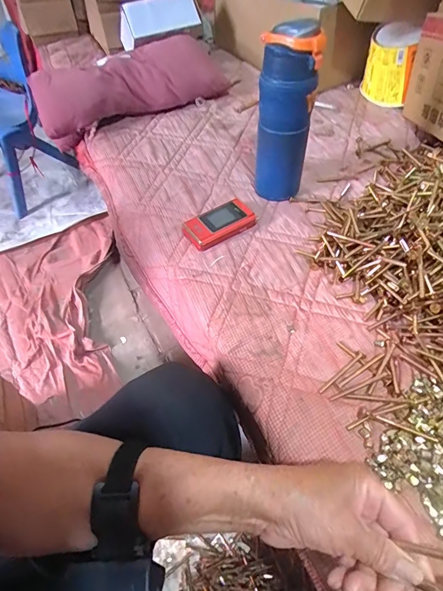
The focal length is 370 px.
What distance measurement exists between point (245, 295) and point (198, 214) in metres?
0.170

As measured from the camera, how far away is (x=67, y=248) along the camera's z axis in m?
1.174

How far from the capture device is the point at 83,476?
0.946 ft

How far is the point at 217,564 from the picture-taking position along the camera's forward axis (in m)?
0.681

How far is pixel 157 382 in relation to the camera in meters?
0.390

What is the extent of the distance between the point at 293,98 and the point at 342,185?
188 mm

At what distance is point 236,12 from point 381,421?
3.207 feet

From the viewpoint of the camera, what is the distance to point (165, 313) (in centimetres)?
54.4

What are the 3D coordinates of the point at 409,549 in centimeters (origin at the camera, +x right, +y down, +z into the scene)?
(13.5, 18.3, 26.3)

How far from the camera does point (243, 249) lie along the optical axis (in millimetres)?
525

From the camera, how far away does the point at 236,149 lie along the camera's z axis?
677 mm

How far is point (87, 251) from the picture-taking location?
1.151 meters

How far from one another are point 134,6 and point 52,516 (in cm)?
91.5

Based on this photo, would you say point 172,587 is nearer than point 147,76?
Yes

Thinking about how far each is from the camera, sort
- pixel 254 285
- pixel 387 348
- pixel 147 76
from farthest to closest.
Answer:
pixel 147 76
pixel 254 285
pixel 387 348

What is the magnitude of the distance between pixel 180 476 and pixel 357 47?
0.874 meters

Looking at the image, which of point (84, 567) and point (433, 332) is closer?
point (84, 567)

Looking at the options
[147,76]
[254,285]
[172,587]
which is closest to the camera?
[254,285]

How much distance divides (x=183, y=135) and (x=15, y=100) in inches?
35.39

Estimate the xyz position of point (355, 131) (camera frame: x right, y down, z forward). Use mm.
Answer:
(260, -319, 710)

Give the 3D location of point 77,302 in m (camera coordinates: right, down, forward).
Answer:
(-0.405, 0.021, 1.028)

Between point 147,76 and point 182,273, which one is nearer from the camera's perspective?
point 182,273

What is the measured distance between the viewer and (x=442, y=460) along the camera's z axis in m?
0.333
